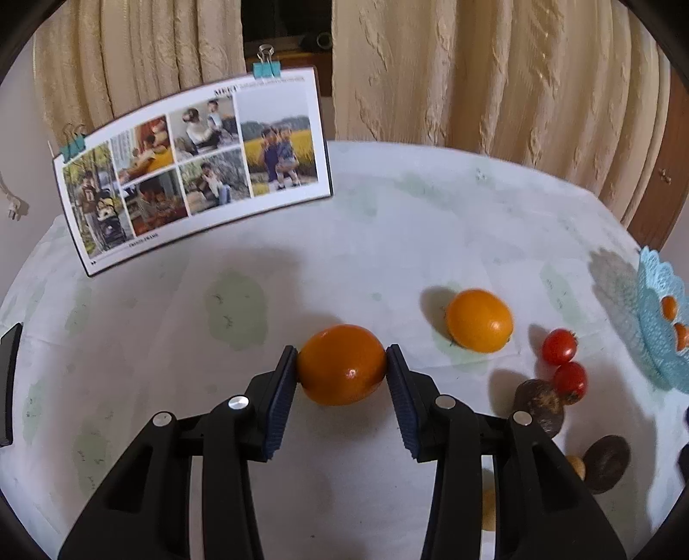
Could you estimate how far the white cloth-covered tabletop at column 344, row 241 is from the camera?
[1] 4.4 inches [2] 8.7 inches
2
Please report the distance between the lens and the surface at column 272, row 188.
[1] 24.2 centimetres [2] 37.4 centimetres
1
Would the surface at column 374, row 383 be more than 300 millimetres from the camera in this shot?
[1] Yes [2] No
2
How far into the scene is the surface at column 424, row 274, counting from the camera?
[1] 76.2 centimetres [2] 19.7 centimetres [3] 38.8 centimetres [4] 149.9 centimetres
2
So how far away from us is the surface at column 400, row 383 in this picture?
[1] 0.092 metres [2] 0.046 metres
1
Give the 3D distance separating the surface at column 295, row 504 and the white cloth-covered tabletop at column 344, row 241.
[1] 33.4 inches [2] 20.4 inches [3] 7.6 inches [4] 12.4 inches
3
